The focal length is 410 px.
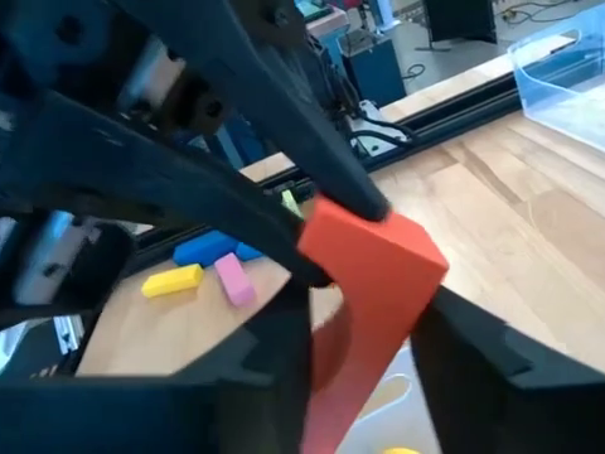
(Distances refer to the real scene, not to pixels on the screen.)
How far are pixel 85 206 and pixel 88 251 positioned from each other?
4.6cm

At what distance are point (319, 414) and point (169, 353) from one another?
0.344m

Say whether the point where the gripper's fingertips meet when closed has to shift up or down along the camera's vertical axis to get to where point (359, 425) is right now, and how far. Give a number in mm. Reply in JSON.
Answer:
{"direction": "down", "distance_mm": 90}

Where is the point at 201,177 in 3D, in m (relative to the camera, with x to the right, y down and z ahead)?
(-0.023, -0.011, 0.094)

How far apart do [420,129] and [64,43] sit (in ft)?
1.528

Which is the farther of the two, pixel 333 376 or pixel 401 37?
pixel 401 37

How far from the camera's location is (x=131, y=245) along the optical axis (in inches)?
6.23

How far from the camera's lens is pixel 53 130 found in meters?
0.098

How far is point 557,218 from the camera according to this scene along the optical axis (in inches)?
13.14

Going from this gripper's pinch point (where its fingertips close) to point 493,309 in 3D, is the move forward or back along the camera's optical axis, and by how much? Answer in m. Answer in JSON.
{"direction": "forward", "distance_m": 0.184}

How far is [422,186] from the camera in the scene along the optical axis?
0.449m

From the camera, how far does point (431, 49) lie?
3.196 metres

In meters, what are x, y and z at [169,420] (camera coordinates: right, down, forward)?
(-0.012, 0.017, 0.037)

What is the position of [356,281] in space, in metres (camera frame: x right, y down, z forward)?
(0.011, 0.011, 0.084)

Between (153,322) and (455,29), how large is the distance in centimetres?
331.9

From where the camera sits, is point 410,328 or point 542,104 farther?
point 542,104

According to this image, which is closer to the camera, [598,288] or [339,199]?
[339,199]

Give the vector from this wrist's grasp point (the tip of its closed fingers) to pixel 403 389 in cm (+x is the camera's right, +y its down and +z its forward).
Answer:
(3.8, 6.9, 10.9)

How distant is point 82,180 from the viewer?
0.103 m

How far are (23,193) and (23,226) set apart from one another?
3.9 centimetres

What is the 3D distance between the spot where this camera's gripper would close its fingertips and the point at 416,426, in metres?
0.161

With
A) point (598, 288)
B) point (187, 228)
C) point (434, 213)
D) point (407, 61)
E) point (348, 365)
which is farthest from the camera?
point (407, 61)

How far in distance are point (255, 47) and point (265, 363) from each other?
7.2 cm

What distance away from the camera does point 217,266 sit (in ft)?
1.527

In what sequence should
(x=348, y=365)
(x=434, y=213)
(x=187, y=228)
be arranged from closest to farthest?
(x=348, y=365), (x=434, y=213), (x=187, y=228)

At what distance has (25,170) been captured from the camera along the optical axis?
0.101 m

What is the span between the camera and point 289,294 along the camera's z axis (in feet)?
0.296
